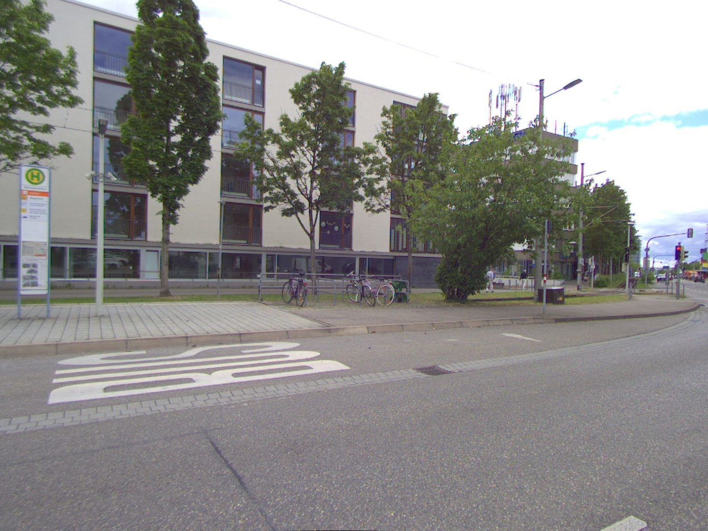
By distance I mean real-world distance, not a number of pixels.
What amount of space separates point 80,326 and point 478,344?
775 centimetres

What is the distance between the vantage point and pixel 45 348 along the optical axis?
6642 millimetres

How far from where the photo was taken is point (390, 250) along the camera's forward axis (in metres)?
30.0

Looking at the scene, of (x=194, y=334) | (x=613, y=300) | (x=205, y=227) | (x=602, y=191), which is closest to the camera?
(x=194, y=334)

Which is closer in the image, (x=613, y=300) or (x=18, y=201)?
(x=18, y=201)

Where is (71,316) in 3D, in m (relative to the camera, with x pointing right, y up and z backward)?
(-6.05, -1.05, -9.11)

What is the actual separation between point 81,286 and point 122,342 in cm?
1484

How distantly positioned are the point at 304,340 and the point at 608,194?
57.7 metres

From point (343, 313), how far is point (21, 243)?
7244 millimetres

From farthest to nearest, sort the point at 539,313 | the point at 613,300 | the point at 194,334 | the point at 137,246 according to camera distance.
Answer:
the point at 137,246, the point at 613,300, the point at 539,313, the point at 194,334

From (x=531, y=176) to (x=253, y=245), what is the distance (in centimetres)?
1496

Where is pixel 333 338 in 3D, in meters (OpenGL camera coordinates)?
(-0.41, -1.40, -8.70)

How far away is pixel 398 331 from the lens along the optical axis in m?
9.90

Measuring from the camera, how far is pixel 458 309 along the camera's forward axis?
518 inches

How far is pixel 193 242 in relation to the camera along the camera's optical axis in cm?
2295

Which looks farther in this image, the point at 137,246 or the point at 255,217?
the point at 255,217

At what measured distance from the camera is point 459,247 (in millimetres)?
16071

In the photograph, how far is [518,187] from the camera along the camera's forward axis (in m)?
13.7

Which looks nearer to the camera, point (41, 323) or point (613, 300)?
point (41, 323)

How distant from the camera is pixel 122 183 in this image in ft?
73.4

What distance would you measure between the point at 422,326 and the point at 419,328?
0.09 m

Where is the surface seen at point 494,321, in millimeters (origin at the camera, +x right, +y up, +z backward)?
(3839, -1475, -12036)

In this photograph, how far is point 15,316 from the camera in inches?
339
